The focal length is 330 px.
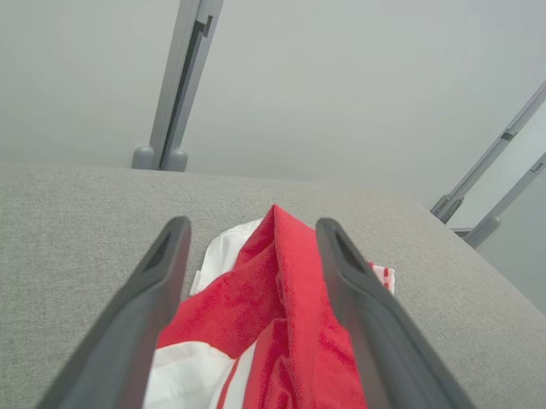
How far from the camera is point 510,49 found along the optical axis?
34.89 inches

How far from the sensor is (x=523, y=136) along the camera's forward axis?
1.151 m

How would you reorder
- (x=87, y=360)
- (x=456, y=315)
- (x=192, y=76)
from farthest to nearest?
(x=192, y=76) > (x=456, y=315) > (x=87, y=360)

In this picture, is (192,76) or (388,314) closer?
(388,314)

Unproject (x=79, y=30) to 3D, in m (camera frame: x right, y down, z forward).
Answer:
(-0.287, -0.259, 0.478)

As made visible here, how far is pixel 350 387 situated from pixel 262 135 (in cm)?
63.0

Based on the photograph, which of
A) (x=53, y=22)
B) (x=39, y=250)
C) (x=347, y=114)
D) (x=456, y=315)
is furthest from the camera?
(x=347, y=114)

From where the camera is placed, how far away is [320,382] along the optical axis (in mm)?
156

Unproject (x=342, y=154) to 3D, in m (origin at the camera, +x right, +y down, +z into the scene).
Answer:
(0.181, -0.131, 0.886)

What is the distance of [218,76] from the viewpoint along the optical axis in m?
0.616

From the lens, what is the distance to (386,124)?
0.884 meters

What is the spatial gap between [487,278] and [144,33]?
64.5 cm

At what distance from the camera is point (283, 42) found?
0.627 meters

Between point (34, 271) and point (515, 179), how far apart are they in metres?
1.472

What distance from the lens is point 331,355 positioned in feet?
0.555

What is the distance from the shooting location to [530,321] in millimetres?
449

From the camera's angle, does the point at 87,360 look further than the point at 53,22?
No

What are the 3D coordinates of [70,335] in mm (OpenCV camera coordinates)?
(-123, 80, 196)

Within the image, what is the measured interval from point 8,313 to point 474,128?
1.211 metres

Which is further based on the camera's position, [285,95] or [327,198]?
[285,95]

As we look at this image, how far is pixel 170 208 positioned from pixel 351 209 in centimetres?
27.1

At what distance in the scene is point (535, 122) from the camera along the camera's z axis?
3.683 feet

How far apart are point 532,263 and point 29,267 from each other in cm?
145.0
